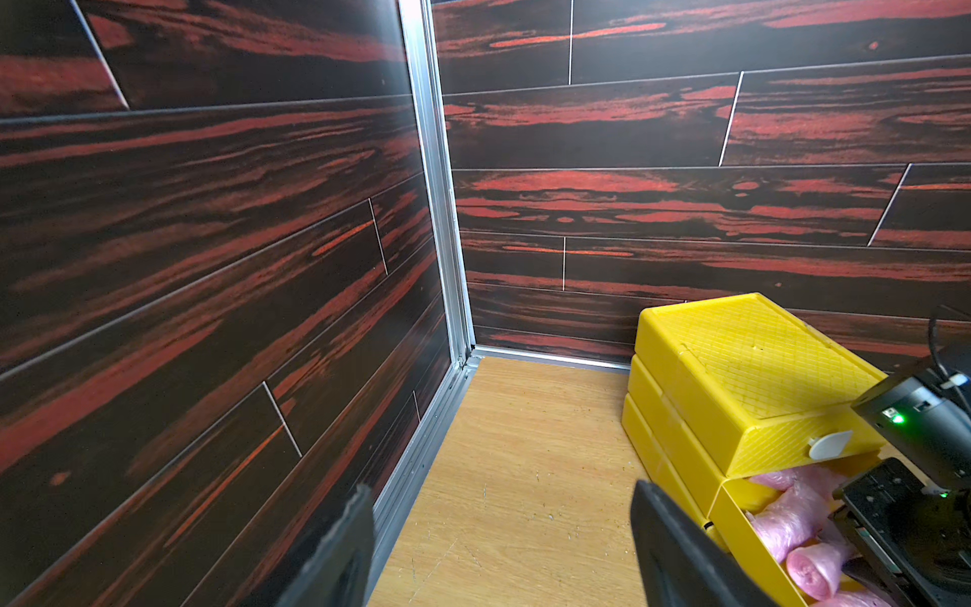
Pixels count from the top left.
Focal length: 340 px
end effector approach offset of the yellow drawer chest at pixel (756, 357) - 258mm
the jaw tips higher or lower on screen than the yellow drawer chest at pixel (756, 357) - lower
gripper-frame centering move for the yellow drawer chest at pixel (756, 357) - right by 294mm, then down by 133mm
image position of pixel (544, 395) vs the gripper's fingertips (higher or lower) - higher
